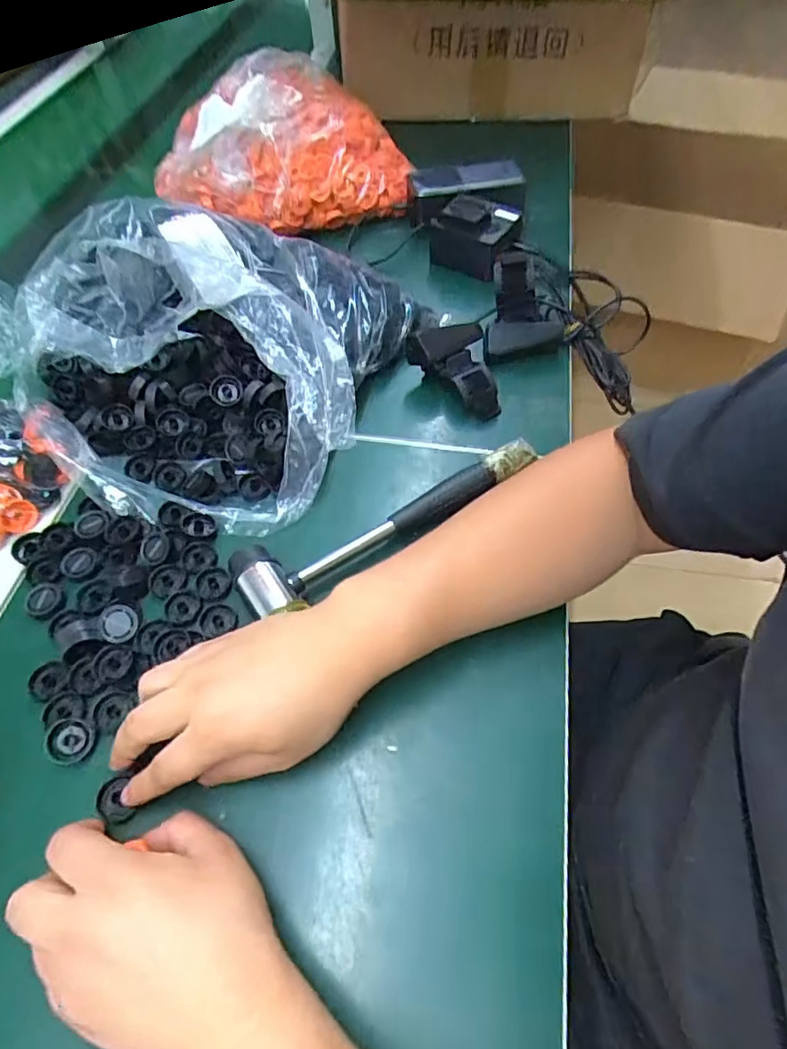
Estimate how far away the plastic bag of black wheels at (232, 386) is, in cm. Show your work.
Endpoints: (23, 281), (351, 445)
True span ≈ 30.9 cm
Span in the image = √((351 - 23)² + (445 - 281)²) = 367 px
Focal length ≈ 580 px
Depth = focal length · true span / span in the image = 580 · 30.9 / 367 = 48.8 cm
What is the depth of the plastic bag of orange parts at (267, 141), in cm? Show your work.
Endpoints: (155, 172), (412, 170)
True span ≈ 30.8 cm
Span in the image = √((412 - 155)² + (172 - 170)²) = 257 px
Depth = focal length · true span / span in the image = 580 · 30.8 / 257 = 69.5 cm
